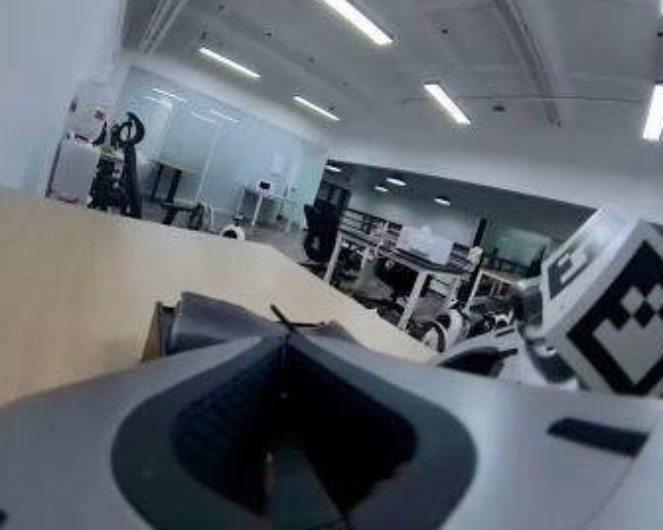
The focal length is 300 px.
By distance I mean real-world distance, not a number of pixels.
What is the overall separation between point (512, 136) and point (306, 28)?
372.8cm

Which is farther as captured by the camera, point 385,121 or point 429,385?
point 385,121

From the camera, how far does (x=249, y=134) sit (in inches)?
180.97

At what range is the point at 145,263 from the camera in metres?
0.622

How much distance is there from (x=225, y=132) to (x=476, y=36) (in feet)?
12.838

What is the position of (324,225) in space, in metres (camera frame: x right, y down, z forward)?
(-0.075, -0.457, 3.485)

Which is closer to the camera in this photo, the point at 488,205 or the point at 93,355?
the point at 93,355

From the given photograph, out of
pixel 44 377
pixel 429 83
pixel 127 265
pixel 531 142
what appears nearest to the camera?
pixel 44 377

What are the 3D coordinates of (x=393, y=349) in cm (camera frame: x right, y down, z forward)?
(13.2, 18.1, 64.7)

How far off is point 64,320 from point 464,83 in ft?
16.767

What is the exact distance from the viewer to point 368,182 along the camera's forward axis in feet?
17.402

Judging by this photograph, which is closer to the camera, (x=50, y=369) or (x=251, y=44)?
(x=50, y=369)

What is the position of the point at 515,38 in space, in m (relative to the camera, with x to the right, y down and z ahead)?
(2.137, -2.292, 2.454)

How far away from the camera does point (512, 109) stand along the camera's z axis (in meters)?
4.042

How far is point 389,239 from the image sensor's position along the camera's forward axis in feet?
10.837

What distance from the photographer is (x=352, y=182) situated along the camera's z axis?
5271mm

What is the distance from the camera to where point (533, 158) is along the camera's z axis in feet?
14.089

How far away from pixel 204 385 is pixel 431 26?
409.3cm

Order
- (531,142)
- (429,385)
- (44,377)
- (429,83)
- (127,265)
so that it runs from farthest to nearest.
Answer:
1. (531,142)
2. (429,83)
3. (127,265)
4. (44,377)
5. (429,385)

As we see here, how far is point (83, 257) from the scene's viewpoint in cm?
51.8

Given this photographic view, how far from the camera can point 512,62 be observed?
2.980 metres

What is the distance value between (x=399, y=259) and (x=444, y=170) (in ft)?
9.348

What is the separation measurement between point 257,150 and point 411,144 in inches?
106.84
